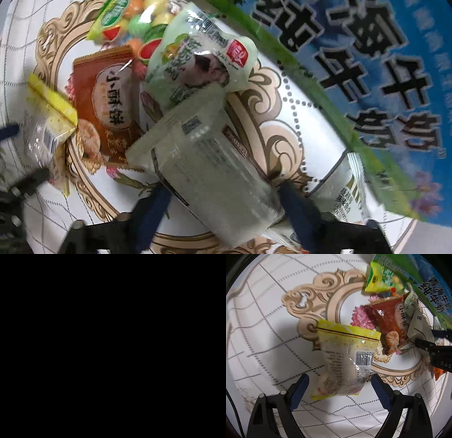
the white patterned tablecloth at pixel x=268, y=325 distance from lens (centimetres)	9.4
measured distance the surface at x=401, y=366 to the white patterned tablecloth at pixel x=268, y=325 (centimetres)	23.4
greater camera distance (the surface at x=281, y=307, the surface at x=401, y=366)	surface at x=401, y=366
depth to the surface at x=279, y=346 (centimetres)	10.4
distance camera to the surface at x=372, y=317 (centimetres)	11.4
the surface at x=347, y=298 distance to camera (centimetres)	10.6
